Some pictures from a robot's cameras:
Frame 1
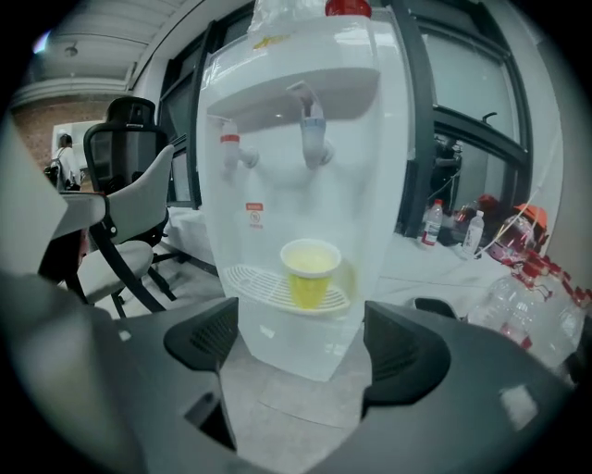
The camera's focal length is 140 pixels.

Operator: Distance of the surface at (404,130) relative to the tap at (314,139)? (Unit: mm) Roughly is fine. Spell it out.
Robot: ninety-four millimetres
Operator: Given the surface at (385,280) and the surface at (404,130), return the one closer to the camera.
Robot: the surface at (404,130)
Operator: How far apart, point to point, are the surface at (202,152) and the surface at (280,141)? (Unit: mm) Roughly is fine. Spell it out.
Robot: one hundred thirty-four millimetres
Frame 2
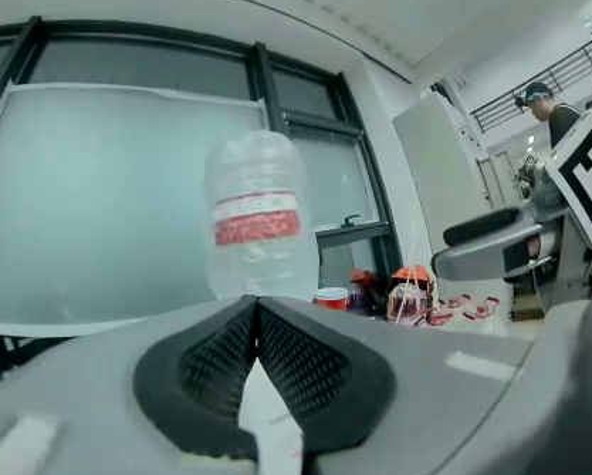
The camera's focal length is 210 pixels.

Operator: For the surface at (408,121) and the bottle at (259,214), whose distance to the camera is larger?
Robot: the surface at (408,121)
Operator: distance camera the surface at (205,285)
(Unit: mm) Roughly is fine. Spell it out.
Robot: one thousand fifteen millimetres
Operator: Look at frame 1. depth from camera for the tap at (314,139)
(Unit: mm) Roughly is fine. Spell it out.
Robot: one hundred eighteen millimetres
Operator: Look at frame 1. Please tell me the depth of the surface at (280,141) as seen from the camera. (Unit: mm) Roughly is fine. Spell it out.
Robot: one hundred seventy-one millimetres
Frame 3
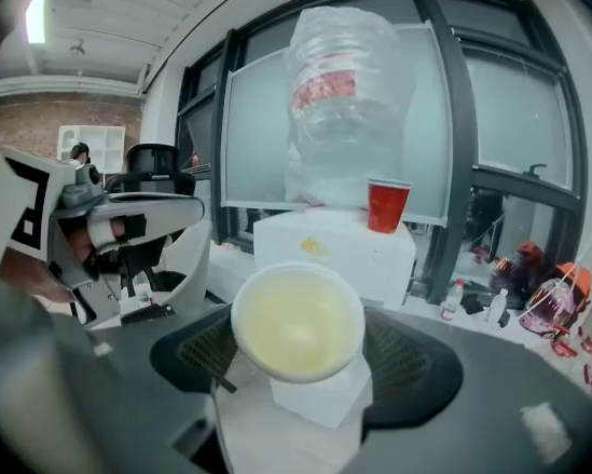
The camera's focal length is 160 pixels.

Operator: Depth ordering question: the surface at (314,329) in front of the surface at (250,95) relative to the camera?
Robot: yes
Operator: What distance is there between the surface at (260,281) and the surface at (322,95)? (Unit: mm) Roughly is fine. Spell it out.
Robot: three hundred eleven millimetres
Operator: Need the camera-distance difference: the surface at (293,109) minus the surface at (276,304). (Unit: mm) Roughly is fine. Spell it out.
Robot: one hundred ninety-eight millimetres
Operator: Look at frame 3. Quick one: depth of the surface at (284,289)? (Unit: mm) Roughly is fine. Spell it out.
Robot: ninety-three millimetres
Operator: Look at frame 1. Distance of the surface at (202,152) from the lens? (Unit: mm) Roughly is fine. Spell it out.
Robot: one hundred eighty-four millimetres
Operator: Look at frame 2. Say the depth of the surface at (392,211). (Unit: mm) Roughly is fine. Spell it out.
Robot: one thousand six hundred thirty-nine millimetres
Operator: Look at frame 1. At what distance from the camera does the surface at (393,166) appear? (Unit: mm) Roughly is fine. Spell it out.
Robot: one hundred twenty millimetres
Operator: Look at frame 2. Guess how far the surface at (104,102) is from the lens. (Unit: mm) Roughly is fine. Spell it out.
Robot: seven hundred forty-eight millimetres
